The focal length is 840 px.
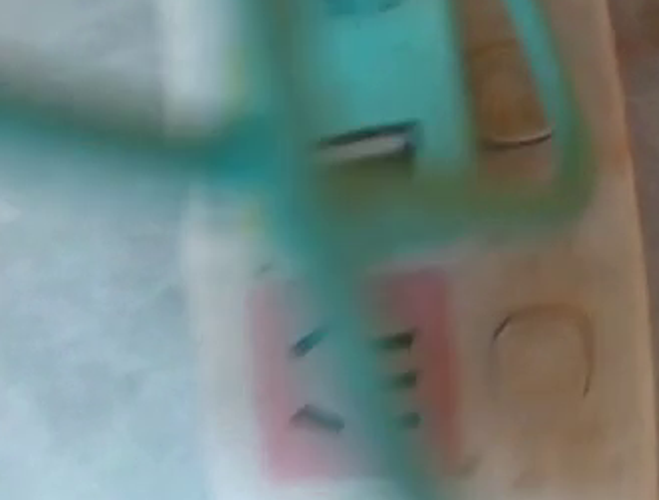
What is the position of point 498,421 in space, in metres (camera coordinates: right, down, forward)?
(0.027, 0.028, 0.131)

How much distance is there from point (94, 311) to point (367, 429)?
76mm

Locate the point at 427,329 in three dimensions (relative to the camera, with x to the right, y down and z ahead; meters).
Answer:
(0.016, 0.013, 0.134)

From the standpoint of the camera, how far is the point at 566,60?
0.411 feet

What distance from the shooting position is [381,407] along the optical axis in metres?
0.136

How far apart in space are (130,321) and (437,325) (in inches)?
3.01

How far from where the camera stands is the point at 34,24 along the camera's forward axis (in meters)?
0.185

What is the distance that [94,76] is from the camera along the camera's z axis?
0.592 feet

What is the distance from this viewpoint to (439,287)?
133 mm

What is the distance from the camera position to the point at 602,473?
12.8 centimetres

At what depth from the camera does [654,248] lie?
0.499 feet

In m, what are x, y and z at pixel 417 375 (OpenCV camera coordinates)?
(0.014, 0.020, 0.134)

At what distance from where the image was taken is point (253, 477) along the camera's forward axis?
0.141m

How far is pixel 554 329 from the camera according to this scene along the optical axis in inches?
5.08
